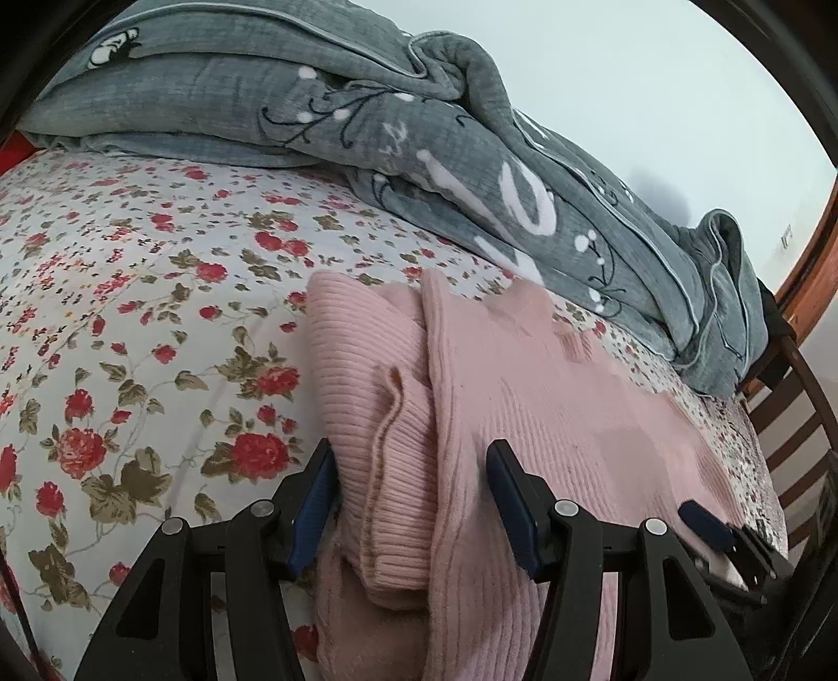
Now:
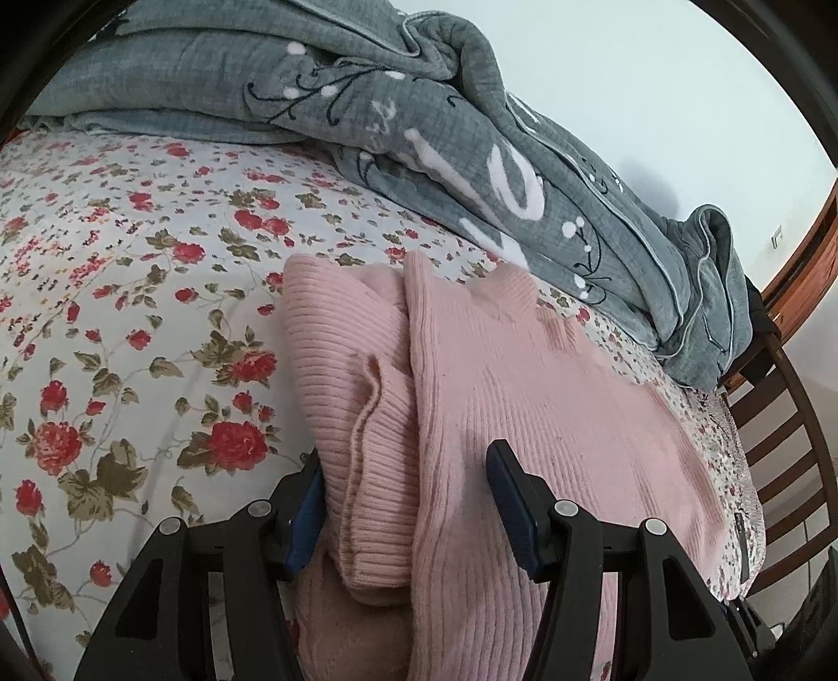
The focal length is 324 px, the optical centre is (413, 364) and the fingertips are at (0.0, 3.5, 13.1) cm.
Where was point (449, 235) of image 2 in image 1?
[464, 254]
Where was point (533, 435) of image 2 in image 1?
[549, 444]
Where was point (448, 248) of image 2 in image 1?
[463, 266]
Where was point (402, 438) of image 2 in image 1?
[422, 447]
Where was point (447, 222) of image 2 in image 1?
[461, 241]
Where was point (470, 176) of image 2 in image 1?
[482, 194]
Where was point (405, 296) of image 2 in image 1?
[423, 312]
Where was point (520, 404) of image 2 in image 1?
[537, 413]
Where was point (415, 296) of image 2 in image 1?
[432, 312]
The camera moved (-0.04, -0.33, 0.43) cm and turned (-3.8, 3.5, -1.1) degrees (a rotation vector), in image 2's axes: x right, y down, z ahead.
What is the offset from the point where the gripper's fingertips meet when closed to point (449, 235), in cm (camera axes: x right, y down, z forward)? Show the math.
In image 1: (464, 254)
Lens distortion: small
Without the rotation = (464, 254) rotated by (3.8, -3.5, 1.1) degrees = (447, 231)
Parallax in y = 231 - 235 = -4 px, too small to triangulate
Estimated depth ≈ 30.9 cm
Right of the camera ≈ 3.7 cm
Down from the camera ≈ -13.0 cm
From the fingertips = (right, down, depth) - fingertips = (3.7, -13.0, 30.9) - (0.0, 3.5, 13.1) = (3.7, -16.5, 17.8) cm
If I closed now, would that point be between the fingertips? no
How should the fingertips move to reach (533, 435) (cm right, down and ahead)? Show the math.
In image 1: (549, 444)
Lens distortion: too large to triangulate
Estimated depth ≈ 14.4 cm
Right of the camera ≈ 5.7 cm
Down from the camera ≈ 3.4 cm
From the fingertips = (right, down, depth) - fingertips = (5.7, 3.4, 14.4) - (0.0, 3.5, 13.1) = (5.7, -0.1, 1.3) cm
If I closed now, would that point be between the fingertips? no
